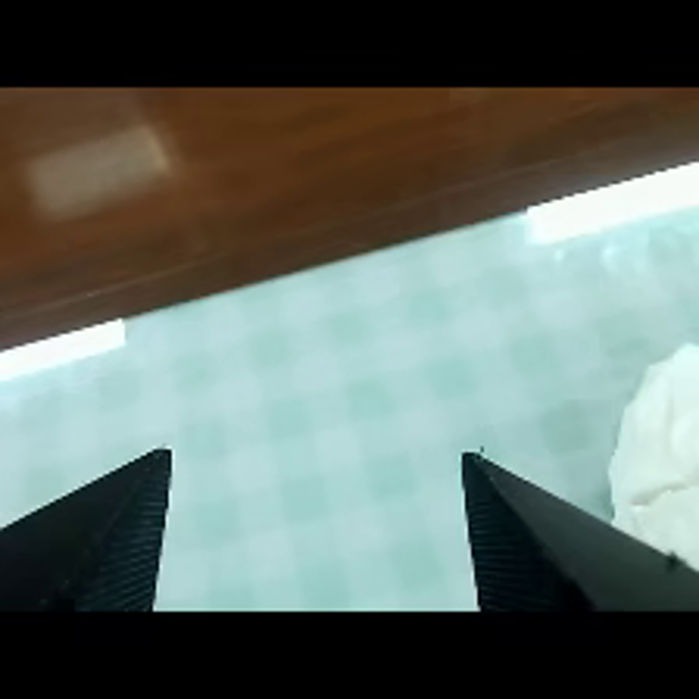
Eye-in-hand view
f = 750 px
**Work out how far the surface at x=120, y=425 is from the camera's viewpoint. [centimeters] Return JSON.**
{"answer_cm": 71.6}

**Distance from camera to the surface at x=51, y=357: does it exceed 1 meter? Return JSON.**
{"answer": false}

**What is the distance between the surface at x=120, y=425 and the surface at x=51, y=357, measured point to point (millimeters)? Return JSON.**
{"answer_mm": 118}

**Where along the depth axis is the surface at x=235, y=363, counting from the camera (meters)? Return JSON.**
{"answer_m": 0.726}

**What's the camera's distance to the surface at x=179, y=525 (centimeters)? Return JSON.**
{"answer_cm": 66.1}

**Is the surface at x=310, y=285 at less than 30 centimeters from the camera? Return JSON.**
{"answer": false}

